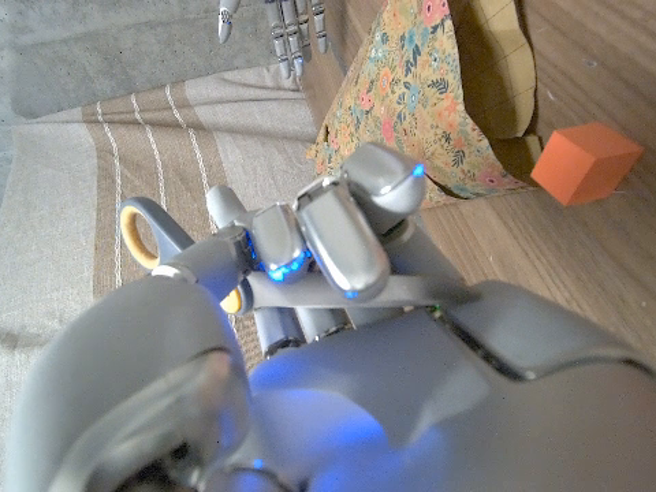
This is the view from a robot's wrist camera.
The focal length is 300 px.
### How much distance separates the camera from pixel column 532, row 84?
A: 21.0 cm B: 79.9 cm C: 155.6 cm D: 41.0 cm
A

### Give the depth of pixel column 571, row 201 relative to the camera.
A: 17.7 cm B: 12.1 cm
A

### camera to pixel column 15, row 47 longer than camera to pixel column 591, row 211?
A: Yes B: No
A

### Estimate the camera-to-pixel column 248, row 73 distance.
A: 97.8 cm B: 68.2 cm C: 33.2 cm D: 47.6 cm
A

